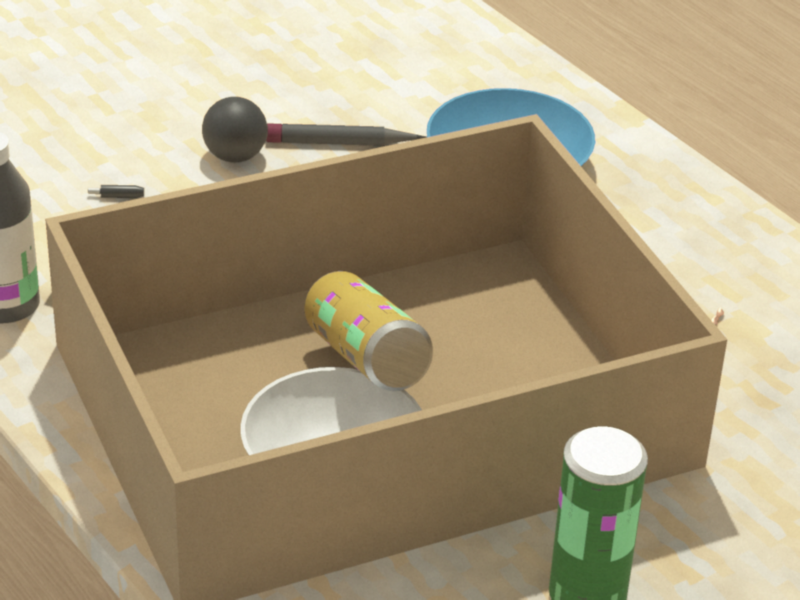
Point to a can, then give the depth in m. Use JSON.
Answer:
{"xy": [597, 515], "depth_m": 1.322}

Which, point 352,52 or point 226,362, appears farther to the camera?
point 352,52

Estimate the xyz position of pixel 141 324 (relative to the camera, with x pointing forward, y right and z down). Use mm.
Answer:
(1605, -200, 19)

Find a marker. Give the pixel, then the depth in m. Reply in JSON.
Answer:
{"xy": [337, 134], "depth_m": 1.808}

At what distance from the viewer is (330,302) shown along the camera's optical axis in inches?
60.59

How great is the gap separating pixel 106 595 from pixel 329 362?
1.10 metres

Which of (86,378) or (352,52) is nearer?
(86,378)

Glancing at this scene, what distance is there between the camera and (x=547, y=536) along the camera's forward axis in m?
1.45

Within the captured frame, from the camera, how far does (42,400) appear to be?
1.54m

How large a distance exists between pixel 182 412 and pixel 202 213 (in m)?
0.15

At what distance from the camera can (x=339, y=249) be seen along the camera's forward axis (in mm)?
1641

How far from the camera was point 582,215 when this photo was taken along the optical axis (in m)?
1.59

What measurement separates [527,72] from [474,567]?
0.64 m

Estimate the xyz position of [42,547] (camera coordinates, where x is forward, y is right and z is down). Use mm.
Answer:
(2652, -456, 315)

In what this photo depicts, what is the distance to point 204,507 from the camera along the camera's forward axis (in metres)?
1.33

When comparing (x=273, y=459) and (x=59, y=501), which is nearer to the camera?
(x=273, y=459)

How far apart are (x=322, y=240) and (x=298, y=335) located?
3.10 inches

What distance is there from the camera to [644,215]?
1.75 meters

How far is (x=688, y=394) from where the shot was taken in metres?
1.46
